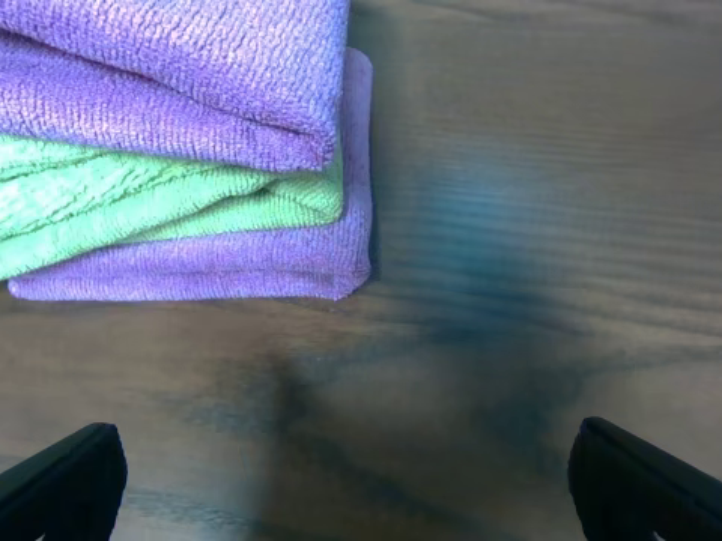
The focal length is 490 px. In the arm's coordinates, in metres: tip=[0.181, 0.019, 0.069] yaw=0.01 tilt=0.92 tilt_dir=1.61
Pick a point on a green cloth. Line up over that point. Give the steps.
Green cloth: pixel (18, 202)
Going straight down, the gripper lands at: (340, 475)
Offset right in the picture ≈ -0.101 m
Offset up in the picture ≈ 0.075 m
Picture right, in the arm's axes = (cos(yaw), sin(yaw)) = (cos(0.01), sin(0.01)) = (1.000, 0.010)
Picture up, in the arm's axes = (-sin(yaw), cos(yaw)) = (-0.010, 1.000)
Move = offset right × picture right + offset up × picture up = -0.101 × (1.000, 0.010) + 0.075 × (-0.010, 1.000) = (-0.102, 0.074) m
Target = tip + move = (0.181, 0.019) + (-0.102, 0.074) = (0.079, 0.093) m
Distance to move = √((-0.102)² + 0.074²) = 0.126 m
Lined up already (within 0.02 m)? 0.126 ≥ 0.02, so no
